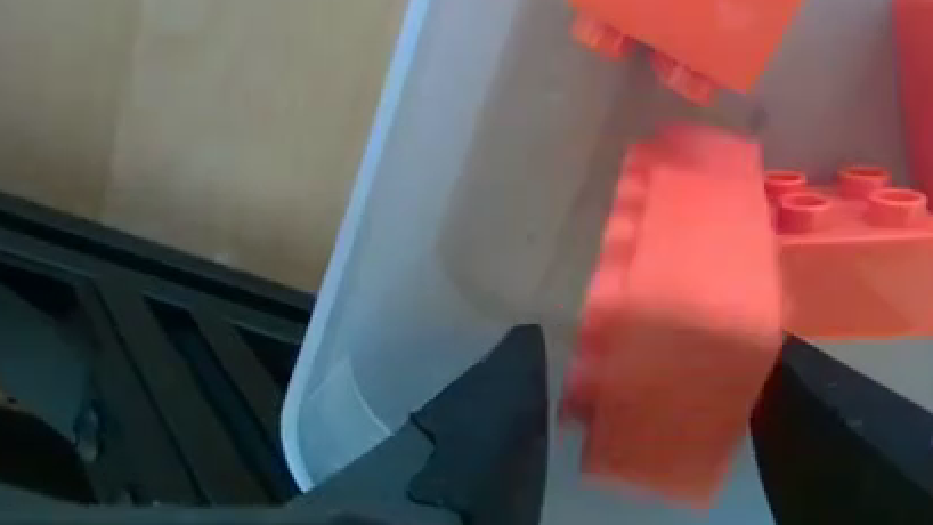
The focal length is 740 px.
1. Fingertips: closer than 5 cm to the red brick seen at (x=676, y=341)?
yes
